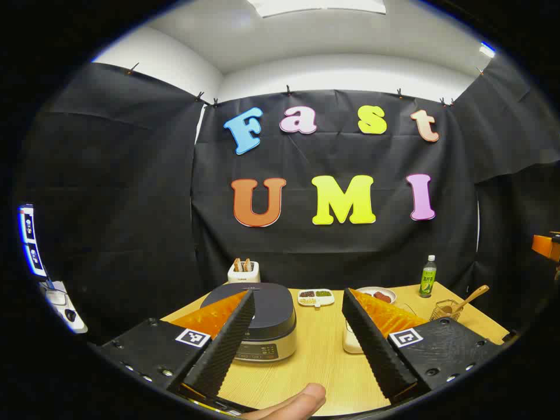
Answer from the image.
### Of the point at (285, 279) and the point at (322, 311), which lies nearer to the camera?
The point at (322, 311), by the look of it.

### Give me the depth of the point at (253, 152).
Depth: 41.5 inches.

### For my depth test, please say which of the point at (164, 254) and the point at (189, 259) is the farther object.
The point at (189, 259) is more distant.

